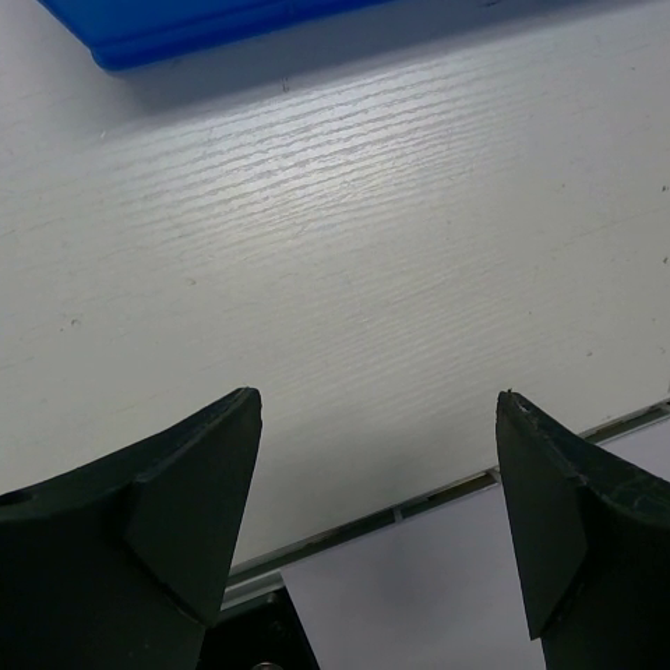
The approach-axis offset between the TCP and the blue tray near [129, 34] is 148 mm.
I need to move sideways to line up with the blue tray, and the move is 102 mm left.
